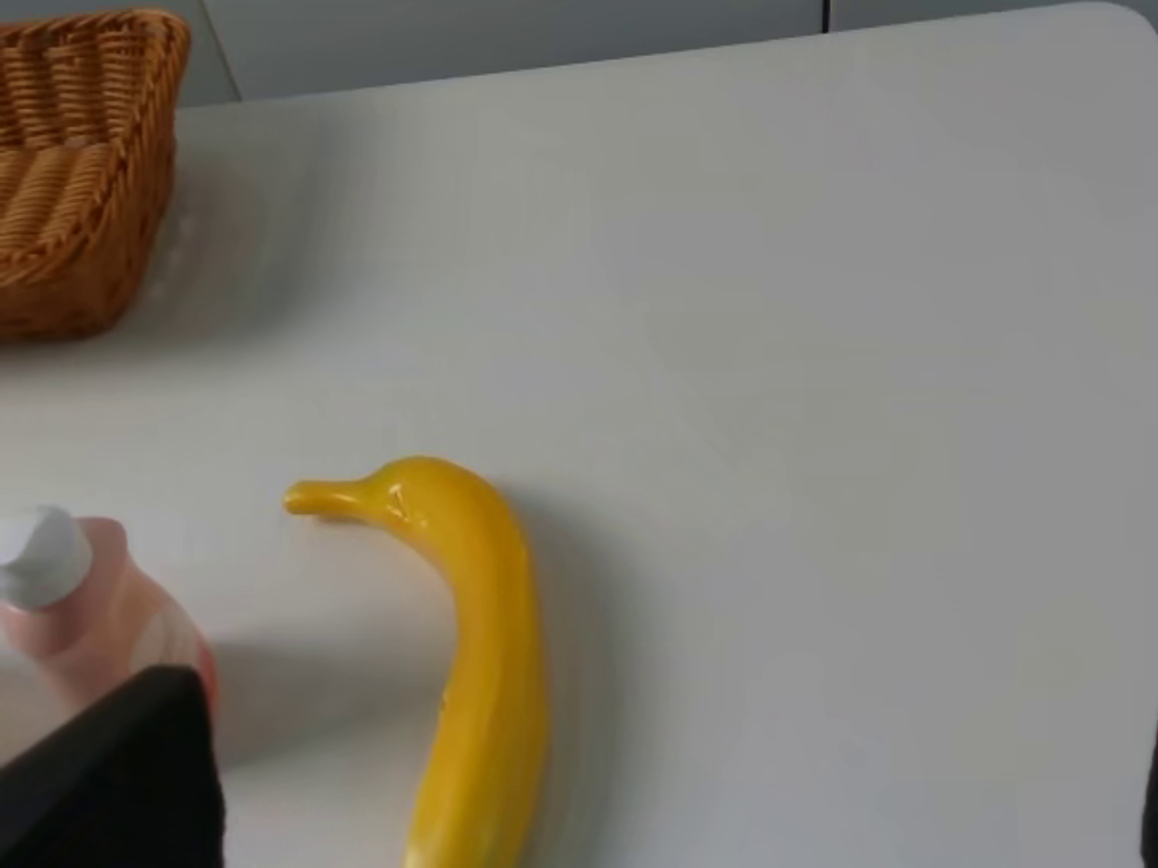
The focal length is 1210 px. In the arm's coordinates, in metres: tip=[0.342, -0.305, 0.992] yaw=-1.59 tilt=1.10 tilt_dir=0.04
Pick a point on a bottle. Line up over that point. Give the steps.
Bottle: pixel (80, 610)
Going straight down, the gripper lands: below the image
Offset right in the image ≈ -0.173 m
Offset up in the image ≈ 0.123 m
Image right, in the arm's axes = (cos(yaw), sin(yaw)) = (cos(-1.59), sin(-1.59)) = (-0.019, -1.000)
Image up, in the arm's axes = (-sin(yaw), cos(yaw)) = (1.000, -0.019)
Move = offset right * image right + offset up * image up = -0.173 * (-0.019, -1.000) + 0.123 * (1.000, -0.019) = (0.126, 0.171) m
Goal = tip + move = (0.342, -0.305) + (0.126, 0.171) = (0.468, -0.134) m
Length of the move = sqrt(0.126^2 + 0.171^2) = 0.212 m
Lined up already (within 0.02 m)? 0.212 >= 0.02, so no
